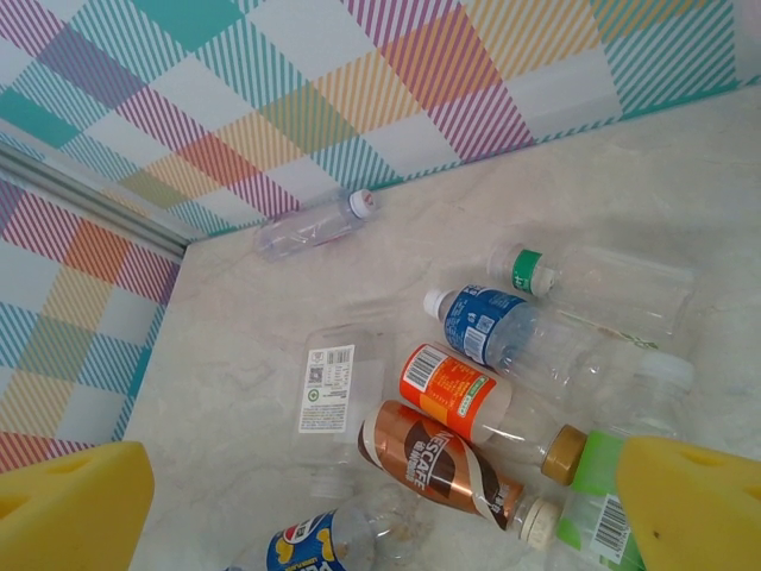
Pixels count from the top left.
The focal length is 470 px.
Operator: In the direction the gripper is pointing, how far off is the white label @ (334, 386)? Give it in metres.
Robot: 0.295 m.
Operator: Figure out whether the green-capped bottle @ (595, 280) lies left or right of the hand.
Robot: Right, as far as I can tell.
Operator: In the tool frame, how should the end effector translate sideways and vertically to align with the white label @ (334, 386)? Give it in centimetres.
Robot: In the gripper frame, pointing the fingers straight at the white label @ (334, 386) calls for a shift of 4.2 cm to the left and 21.2 cm down.
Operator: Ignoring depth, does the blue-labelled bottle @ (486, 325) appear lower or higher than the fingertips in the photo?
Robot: In the photo, the blue-labelled bottle @ (486, 325) appears higher than the fingertips.
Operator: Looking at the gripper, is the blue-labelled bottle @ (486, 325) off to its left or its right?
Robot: That's right.
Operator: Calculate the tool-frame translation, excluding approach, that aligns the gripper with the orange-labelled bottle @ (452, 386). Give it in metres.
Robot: The alignment correction needed for the orange-labelled bottle @ (452, 386) in the gripper's own frame is 0.059 m to the right and 0.161 m down.
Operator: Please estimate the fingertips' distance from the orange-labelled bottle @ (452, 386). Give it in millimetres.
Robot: 287 mm from the fingertips.
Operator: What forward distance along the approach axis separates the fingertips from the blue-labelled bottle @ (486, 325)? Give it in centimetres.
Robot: 25.0 cm from the fingertips.
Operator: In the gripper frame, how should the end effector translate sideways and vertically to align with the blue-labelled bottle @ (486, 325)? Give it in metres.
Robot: In gripper coordinates, pointing the fingers straight at the blue-labelled bottle @ (486, 325) calls for a shift of 0.086 m to the right and 0.117 m down.
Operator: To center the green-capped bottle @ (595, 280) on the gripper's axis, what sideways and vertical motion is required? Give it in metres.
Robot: Aligning the claw with the green-capped bottle @ (595, 280) in the tool frame takes 0.179 m to the right and 0.092 m down.
